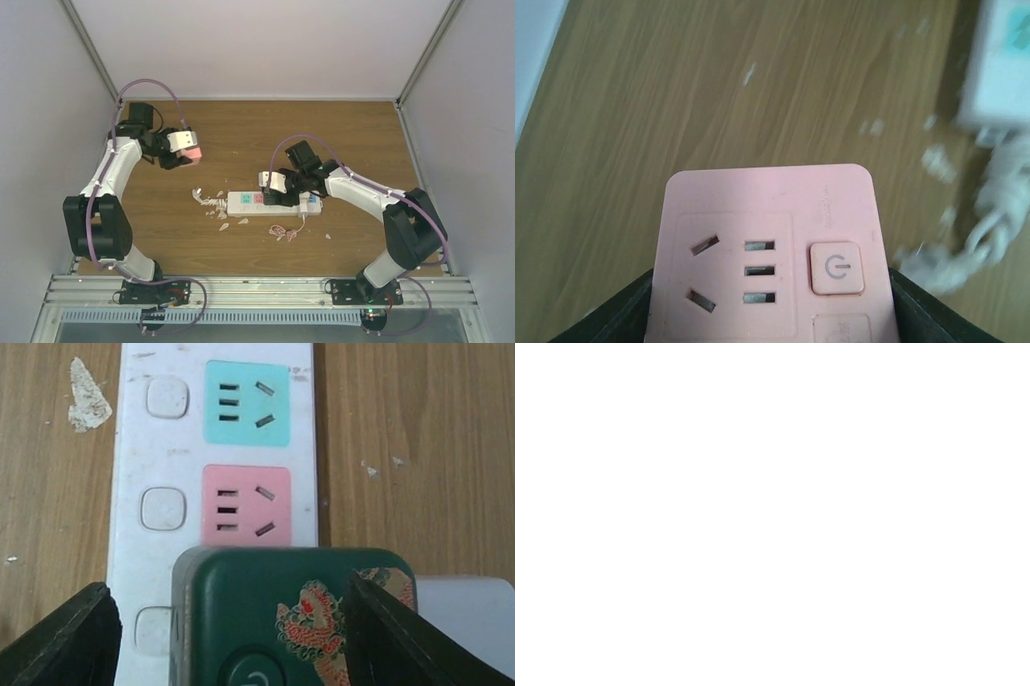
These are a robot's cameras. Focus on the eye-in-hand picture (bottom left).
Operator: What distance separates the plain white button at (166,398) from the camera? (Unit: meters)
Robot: Approximately 0.159 meters.
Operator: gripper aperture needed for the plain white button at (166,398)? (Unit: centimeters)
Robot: Approximately 1.6 centimeters.
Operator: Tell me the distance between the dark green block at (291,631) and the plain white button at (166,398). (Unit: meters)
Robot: Approximately 0.097 meters.
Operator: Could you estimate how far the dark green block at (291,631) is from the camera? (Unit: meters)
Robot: Approximately 0.093 meters.
